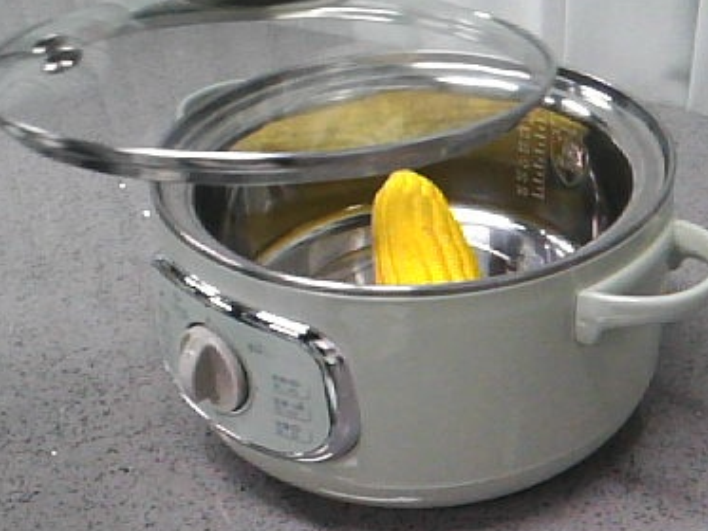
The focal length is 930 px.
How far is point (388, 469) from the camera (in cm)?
39.1
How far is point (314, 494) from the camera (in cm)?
44.8
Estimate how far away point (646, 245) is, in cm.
37.9
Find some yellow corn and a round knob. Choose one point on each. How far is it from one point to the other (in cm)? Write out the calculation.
Yellow corn: pixel (420, 247), depth ≈ 44.2 cm
Round knob: pixel (213, 380), depth ≈ 39.4 cm
Difference in the image plane ≈ 10.7 cm
Depth difference = 44.2 - 39.4 = 4.8 cm
Distance = √(difference in the image plane² + depth difference²) = √(10.7² + 4.8²) = 11.7 cm
